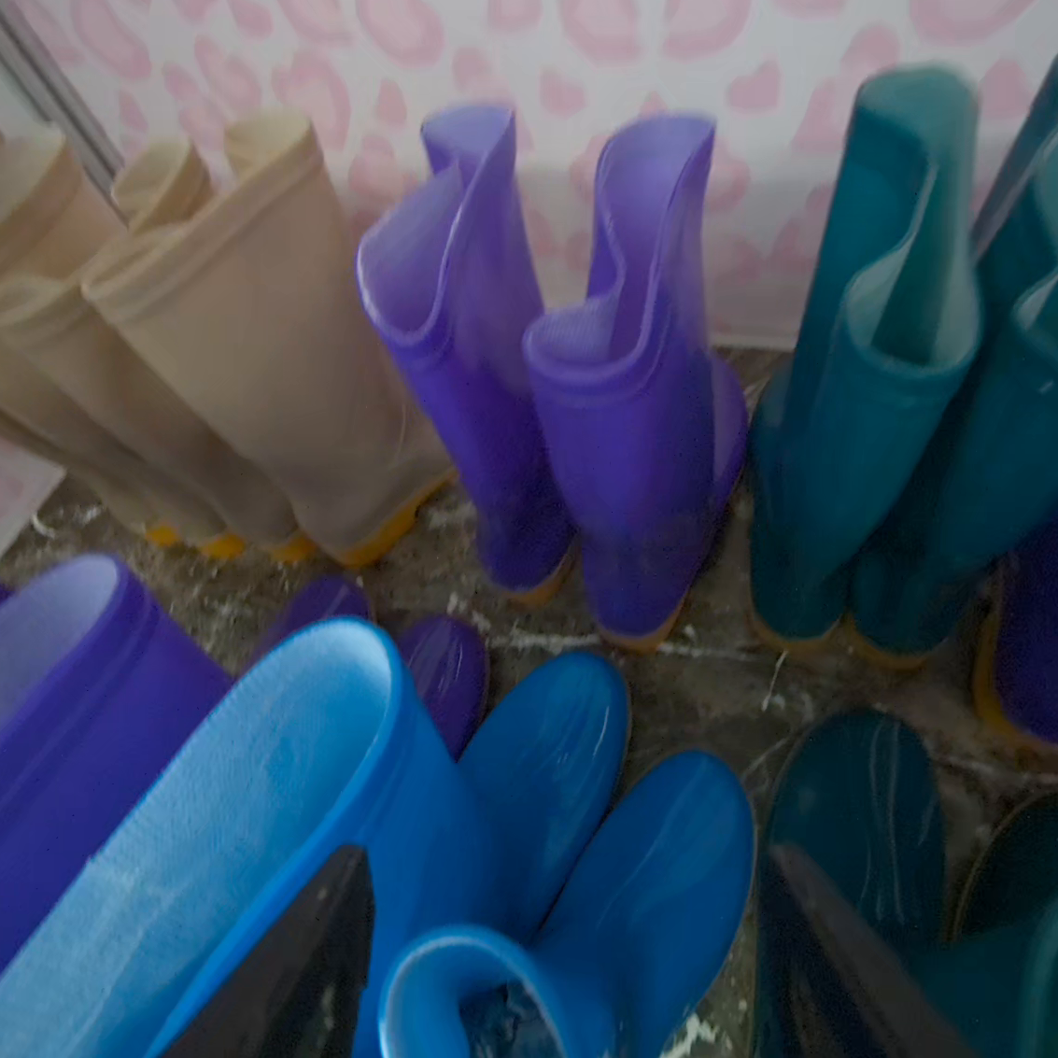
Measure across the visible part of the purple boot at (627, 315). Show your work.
Physical span ~ 26.8 cm
Opposite edges: (608, 142), (664, 637)
Span in pixels = sqrt((664 - 608)**2 + (637 - 142)**2) = 498 px
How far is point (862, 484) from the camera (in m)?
0.239
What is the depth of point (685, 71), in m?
0.449
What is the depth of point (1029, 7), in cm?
36.8
